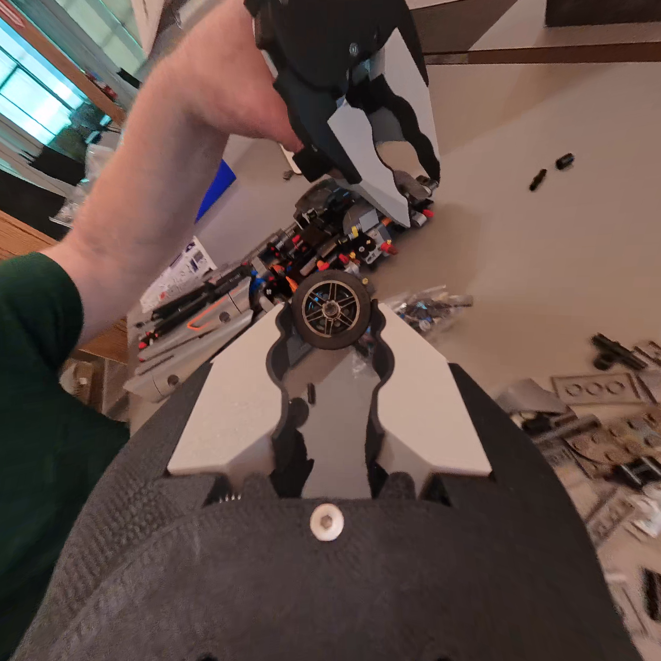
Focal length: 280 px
Q: The wheel at column 331, row 313 closer than 10 cm to the lens? Reply YES or NO.
A: NO
Q: The spot at column 151, row 410 closer than 20 cm to the lens? Reply YES or NO.
A: NO
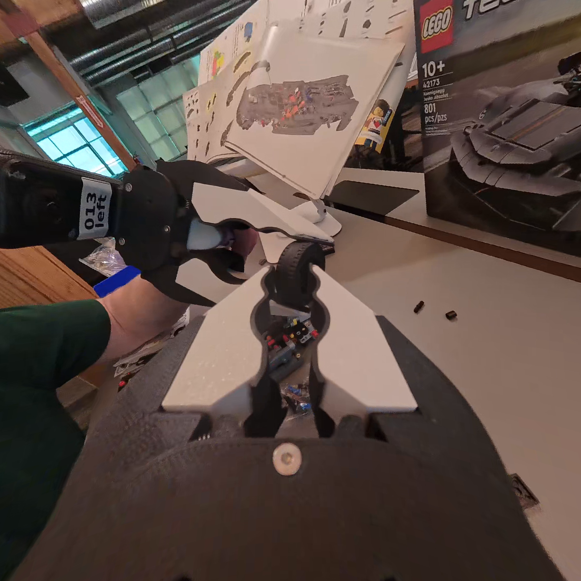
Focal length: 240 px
Q: The partly built grey assembly at column 288, row 343 closer than 70 cm to the lens? Reply YES or NO.
A: YES
Q: The tyre at column 296, row 261 closer than 8 cm to the lens? Reply YES or NO.
A: NO
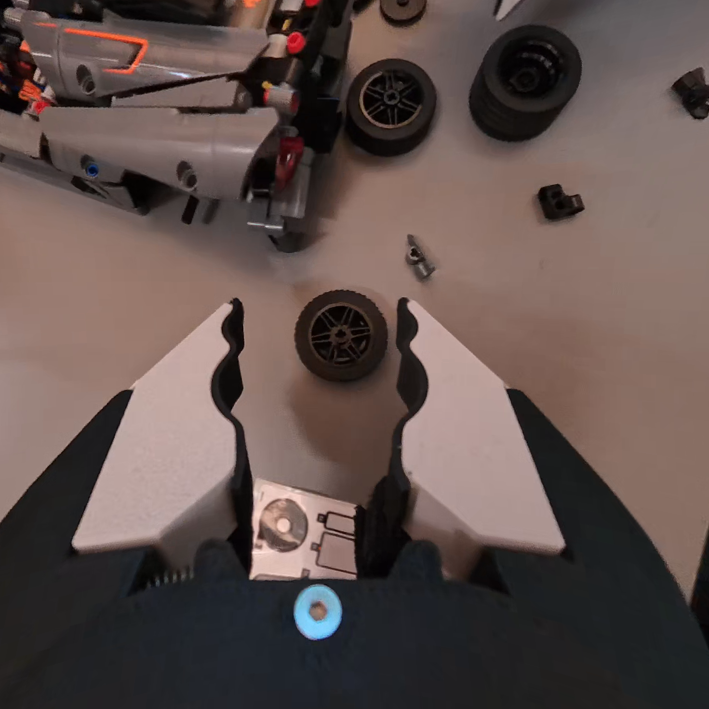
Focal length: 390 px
Q: The beige table at column 559, row 330 closer than 10 cm to the lens? Reply YES or NO.
A: NO
Q: The small black spoked rubber wheel at column 341, row 335 closer than 30 cm to the lens? Reply YES or NO.
A: YES
